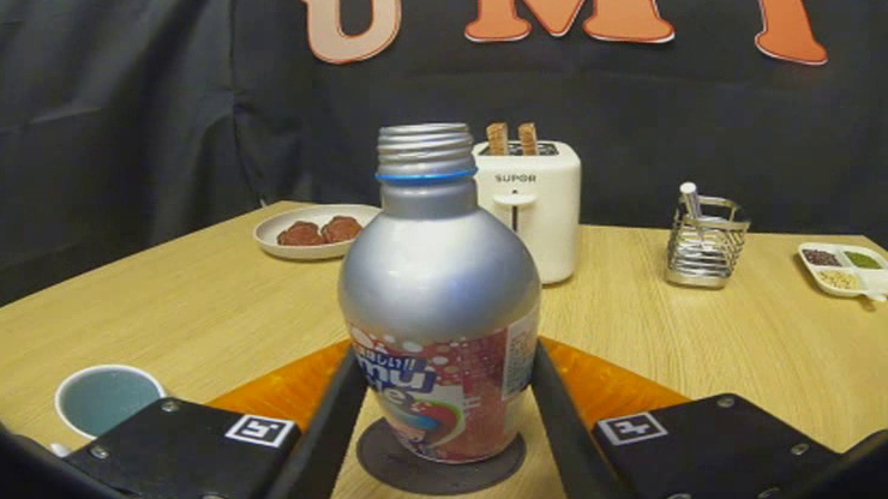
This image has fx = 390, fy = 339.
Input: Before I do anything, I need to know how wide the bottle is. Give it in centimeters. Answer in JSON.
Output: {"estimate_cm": 6.1}
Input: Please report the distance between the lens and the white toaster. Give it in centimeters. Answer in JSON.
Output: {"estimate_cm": 38.4}
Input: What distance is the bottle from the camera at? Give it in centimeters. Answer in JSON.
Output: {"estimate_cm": 10.4}
